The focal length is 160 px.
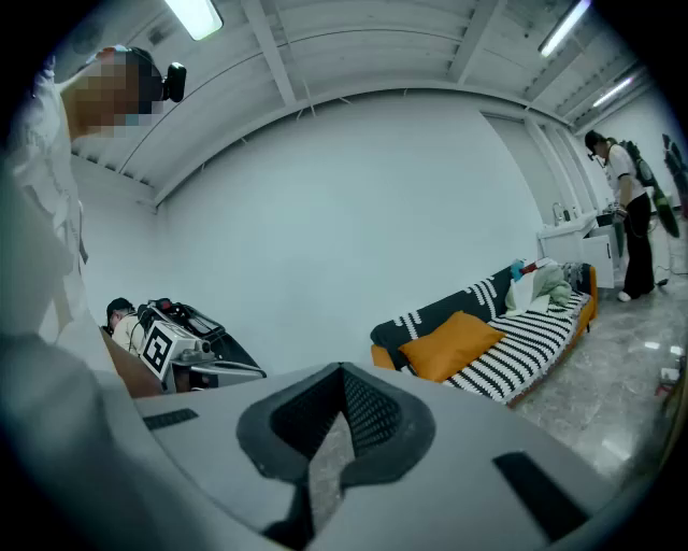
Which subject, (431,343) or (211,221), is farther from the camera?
(211,221)

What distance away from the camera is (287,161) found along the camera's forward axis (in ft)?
3.755

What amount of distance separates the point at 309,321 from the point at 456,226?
1292 millimetres

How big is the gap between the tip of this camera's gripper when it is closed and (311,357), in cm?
114.8

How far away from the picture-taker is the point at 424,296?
3.474 ft

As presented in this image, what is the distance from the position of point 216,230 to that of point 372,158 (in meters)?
1.451

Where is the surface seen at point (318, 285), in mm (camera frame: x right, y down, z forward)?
(-175, 47, 1108)

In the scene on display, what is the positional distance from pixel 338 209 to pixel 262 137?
3.752 feet

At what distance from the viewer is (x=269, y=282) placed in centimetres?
113.6

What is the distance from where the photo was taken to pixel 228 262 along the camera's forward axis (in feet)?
3.850

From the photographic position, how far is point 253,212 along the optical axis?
1159 millimetres

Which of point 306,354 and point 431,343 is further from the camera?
point 306,354

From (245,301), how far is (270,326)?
0.930ft

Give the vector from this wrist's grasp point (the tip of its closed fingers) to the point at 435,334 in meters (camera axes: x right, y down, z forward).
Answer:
(0.549, 0.273, 0.748)

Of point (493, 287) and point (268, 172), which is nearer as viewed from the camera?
point (493, 287)

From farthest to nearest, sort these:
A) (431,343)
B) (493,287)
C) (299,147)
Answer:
(299,147), (493,287), (431,343)

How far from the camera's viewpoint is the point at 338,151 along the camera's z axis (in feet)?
3.660

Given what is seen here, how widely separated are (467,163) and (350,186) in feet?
3.496

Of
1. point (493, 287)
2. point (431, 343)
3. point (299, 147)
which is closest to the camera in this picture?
point (431, 343)

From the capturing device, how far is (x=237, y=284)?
1.164m

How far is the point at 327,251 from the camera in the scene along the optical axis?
43.64 inches

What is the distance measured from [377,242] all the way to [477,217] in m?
0.861

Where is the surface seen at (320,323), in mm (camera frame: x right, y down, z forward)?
(-162, 311, 1103)

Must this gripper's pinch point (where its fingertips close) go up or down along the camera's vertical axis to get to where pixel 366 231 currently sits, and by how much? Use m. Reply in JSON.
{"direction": "up", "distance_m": 0.379}

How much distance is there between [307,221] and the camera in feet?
3.682

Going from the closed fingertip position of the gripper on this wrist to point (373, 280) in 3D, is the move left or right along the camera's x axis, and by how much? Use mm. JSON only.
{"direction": "right", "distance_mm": 207}

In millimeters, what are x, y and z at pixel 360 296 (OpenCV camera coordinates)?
(112, 119, 1086)
